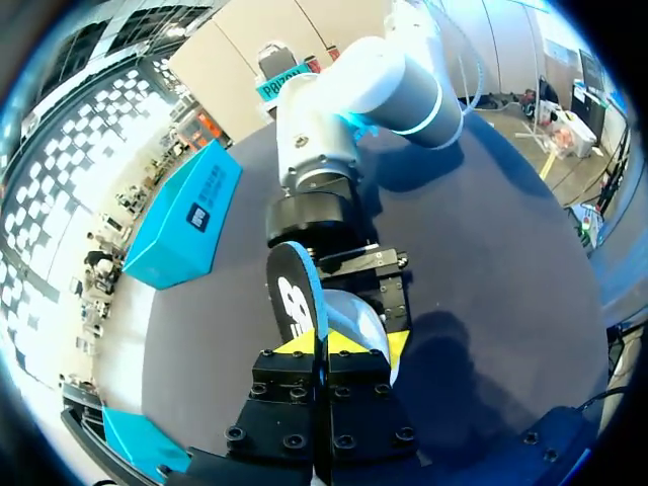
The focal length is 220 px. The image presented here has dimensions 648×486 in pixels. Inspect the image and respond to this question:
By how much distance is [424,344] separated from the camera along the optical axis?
0.610ft

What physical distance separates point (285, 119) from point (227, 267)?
29.2 centimetres

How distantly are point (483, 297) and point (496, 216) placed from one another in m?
0.11

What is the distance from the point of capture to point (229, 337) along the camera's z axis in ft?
0.99

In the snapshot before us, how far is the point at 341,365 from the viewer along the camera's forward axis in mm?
79

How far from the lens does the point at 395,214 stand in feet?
0.92

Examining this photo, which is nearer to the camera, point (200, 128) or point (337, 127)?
point (337, 127)

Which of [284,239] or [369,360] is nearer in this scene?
[369,360]

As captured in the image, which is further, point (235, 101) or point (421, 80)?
point (235, 101)

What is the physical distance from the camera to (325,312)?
10.9 centimetres

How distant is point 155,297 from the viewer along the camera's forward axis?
504 millimetres

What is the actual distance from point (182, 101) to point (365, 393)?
4450 mm

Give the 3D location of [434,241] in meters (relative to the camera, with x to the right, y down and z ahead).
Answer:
(0.137, -0.008, 0.235)

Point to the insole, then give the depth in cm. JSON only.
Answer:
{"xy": [297, 295], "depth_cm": 12.5}

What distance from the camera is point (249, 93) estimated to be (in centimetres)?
173.4

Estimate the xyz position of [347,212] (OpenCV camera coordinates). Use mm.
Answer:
(19, -26, 155)

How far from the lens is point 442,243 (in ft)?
0.75

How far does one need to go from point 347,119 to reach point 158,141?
289.93 inches
